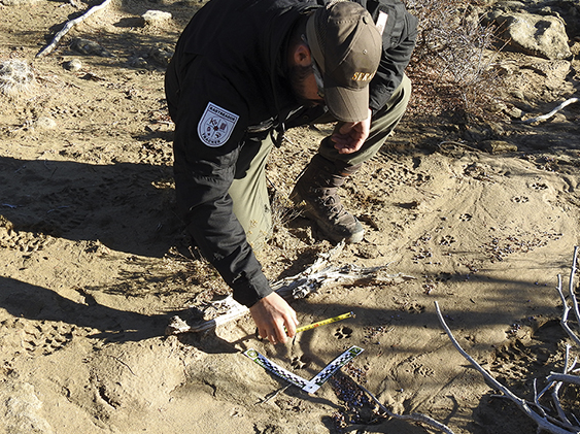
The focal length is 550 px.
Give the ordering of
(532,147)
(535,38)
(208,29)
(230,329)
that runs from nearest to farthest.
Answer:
(208,29) → (230,329) → (532,147) → (535,38)

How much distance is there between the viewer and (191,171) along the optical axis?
2.23 meters

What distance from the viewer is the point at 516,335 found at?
110 inches

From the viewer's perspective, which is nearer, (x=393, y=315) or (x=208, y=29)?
(x=208, y=29)

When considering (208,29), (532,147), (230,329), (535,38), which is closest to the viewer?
(208,29)

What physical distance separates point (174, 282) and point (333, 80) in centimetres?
156

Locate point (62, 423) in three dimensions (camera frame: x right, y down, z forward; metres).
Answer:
(-0.95, 0.86, 2.29)

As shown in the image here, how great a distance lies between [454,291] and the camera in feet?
10.1

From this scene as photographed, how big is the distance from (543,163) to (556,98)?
1.39 meters

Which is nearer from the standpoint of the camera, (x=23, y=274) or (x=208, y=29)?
(x=208, y=29)

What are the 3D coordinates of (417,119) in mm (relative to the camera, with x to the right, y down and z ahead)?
(1116, -854, 4797)

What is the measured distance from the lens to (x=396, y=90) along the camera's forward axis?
313cm

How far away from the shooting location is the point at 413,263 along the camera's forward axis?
330cm

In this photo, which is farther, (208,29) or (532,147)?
(532,147)

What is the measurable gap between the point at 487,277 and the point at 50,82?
3.84 metres

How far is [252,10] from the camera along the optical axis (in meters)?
2.33

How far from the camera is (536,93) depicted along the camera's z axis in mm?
5366

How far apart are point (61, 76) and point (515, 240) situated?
397 cm

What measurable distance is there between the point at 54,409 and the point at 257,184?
5.16 ft

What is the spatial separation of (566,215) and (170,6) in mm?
5051

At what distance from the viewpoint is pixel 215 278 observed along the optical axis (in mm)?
3104

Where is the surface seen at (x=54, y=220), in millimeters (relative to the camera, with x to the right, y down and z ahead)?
(-1422, 19, 3311)

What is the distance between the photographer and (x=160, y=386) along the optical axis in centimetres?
249
